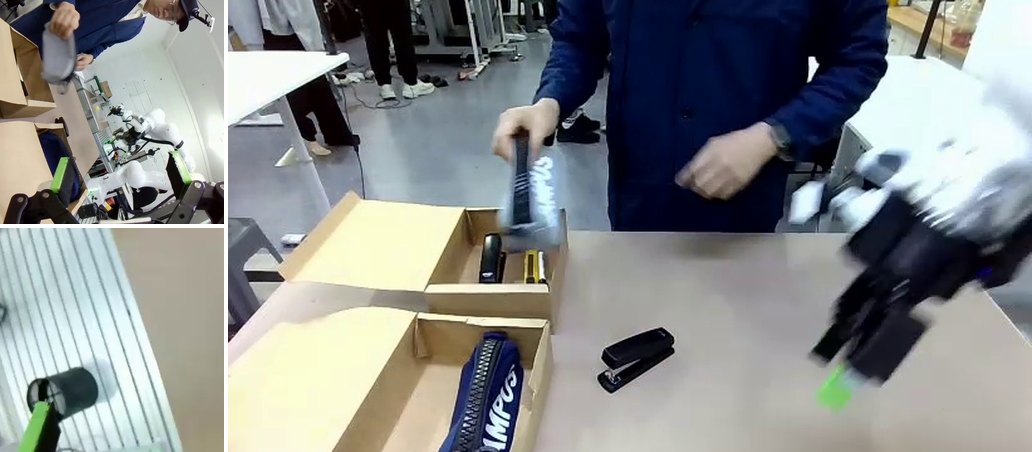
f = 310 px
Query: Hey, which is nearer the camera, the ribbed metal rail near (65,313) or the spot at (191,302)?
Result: the spot at (191,302)
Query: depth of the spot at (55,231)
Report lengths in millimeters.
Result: 561 mm
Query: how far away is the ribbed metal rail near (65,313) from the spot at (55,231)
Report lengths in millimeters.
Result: 159 mm
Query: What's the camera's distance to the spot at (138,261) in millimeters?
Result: 339 mm
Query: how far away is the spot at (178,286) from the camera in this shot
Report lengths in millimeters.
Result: 319 mm
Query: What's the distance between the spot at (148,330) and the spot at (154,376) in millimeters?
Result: 173 mm
